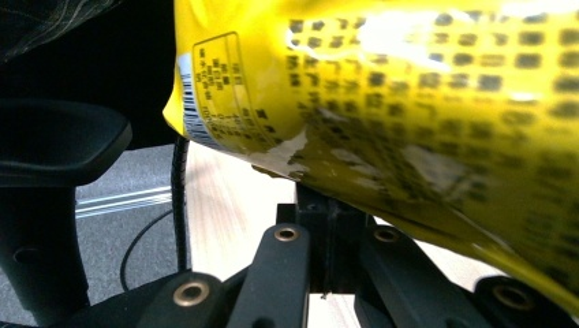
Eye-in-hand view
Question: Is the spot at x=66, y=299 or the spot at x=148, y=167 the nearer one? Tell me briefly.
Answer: The spot at x=66, y=299 is closer to the camera.

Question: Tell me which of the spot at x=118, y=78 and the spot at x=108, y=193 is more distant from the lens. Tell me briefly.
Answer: The spot at x=108, y=193 is the farther one.

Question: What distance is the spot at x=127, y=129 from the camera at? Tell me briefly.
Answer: I'd estimate 10 inches.

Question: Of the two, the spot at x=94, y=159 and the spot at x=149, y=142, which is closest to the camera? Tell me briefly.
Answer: The spot at x=94, y=159 is the nearer one.

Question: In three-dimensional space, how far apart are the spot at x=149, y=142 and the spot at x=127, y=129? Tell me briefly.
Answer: My estimate is 33 inches.

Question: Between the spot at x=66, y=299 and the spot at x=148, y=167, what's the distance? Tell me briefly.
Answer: Just about 39 inches.

